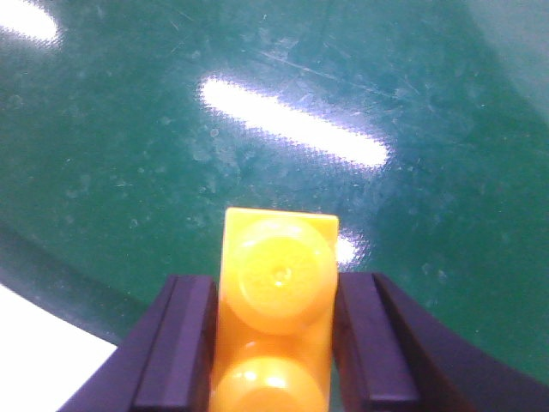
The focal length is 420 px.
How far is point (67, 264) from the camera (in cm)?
29.9
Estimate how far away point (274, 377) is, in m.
0.10
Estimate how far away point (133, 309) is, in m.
0.29
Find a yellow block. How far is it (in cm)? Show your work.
Location: (279, 266)
Endpoints: (219, 309), (332, 317)
Size in pixels = √((332 − 219)² + (317 − 309)²) = 113 px
Actual size ≈ 2.9 cm
Distance = focal length × actual size ÷ size in pixels = 420 × 2.9 ÷ 113 = 10.8 cm
